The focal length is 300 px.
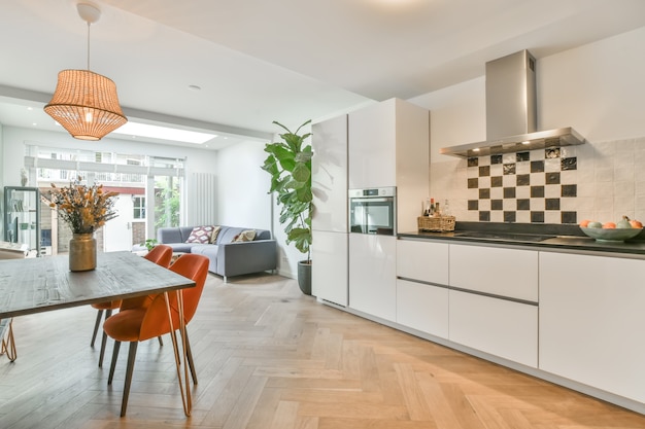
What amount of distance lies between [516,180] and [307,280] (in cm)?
268

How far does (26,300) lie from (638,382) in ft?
9.91

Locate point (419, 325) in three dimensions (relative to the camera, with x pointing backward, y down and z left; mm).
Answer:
(-2662, 983, -860)

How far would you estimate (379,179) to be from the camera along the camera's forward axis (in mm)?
3016

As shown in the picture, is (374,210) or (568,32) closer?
(568,32)

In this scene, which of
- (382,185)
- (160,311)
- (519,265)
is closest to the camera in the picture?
(160,311)

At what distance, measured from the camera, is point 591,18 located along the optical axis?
1.98 meters

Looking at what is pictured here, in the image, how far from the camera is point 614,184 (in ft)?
7.09

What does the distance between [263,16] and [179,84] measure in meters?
1.98

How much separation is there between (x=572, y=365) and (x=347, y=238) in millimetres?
2061

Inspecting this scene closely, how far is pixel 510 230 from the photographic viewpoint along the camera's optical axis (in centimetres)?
269

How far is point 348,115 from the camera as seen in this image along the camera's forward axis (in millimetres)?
3318

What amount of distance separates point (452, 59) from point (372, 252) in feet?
6.19

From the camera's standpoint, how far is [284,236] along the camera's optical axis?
5430 millimetres

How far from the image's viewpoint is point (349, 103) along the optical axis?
4.11 metres

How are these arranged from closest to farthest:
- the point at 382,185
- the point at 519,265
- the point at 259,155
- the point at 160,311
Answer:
the point at 160,311
the point at 519,265
the point at 382,185
the point at 259,155

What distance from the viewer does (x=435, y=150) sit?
3.22 metres

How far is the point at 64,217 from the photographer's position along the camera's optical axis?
6.09 ft

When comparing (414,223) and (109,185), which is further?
(109,185)

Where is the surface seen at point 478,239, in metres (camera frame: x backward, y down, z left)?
(-2.28, 0.19, -1.18)

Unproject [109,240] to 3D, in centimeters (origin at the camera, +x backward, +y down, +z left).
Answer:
(-650, 56, 459)

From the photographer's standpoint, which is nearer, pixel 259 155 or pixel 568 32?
pixel 568 32

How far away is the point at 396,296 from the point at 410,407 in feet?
3.83
